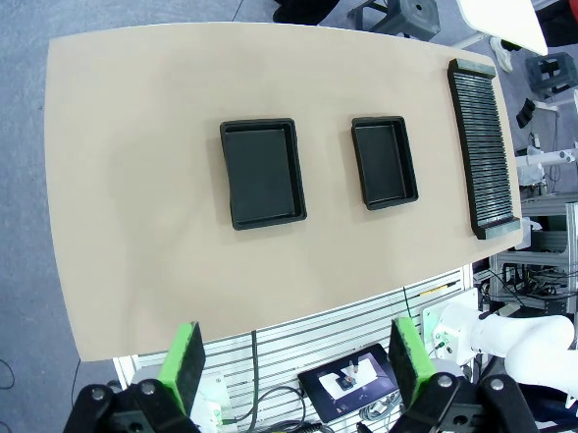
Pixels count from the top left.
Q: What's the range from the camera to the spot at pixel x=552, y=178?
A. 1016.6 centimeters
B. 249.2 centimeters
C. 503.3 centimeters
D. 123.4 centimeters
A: B
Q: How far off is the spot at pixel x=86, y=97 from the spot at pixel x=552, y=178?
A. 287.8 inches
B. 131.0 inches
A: B
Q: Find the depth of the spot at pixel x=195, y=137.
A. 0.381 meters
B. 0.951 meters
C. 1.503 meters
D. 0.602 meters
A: D
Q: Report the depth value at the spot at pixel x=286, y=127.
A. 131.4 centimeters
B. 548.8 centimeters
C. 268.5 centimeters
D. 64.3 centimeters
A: D
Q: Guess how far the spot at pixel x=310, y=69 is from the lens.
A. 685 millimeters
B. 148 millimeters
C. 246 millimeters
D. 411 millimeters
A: A
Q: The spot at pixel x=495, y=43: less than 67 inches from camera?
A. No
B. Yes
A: A
